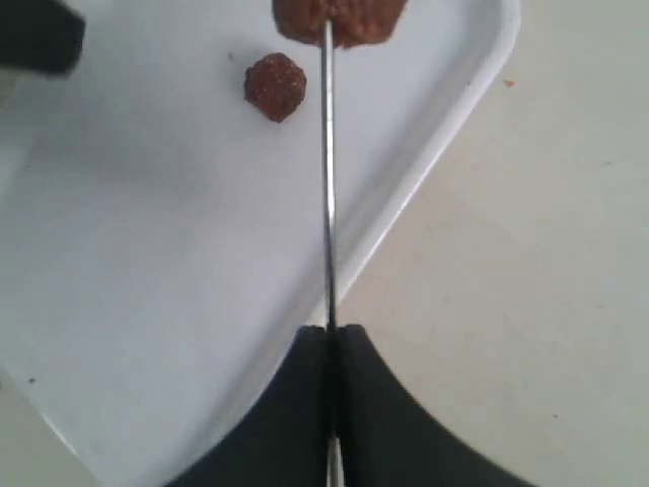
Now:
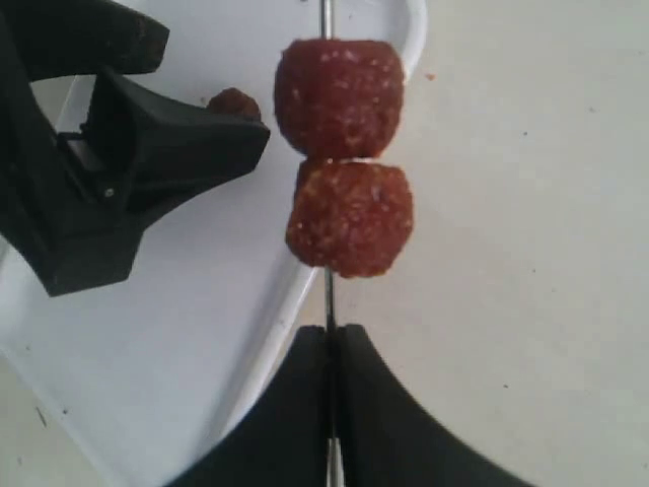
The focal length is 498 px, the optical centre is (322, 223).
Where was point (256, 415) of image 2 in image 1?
on the gripper
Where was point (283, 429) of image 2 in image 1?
on the gripper
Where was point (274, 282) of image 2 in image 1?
[303, 274]
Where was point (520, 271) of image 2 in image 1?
[579, 301]
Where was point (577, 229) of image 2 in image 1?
[643, 268]
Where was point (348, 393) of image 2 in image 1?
on the gripper
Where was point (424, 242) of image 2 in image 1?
[479, 257]
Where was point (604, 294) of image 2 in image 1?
out of view
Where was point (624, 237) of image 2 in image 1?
out of view
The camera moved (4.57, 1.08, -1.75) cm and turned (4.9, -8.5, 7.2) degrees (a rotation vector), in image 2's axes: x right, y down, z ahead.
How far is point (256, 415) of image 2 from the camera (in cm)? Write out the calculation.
Same point in image 1: it moves with the camera, so can't triangulate
Depth ~ 8.0 cm
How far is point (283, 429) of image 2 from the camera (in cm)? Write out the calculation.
Same point in image 1: it moves with the camera, so can't triangulate
Depth ~ 7.5 cm
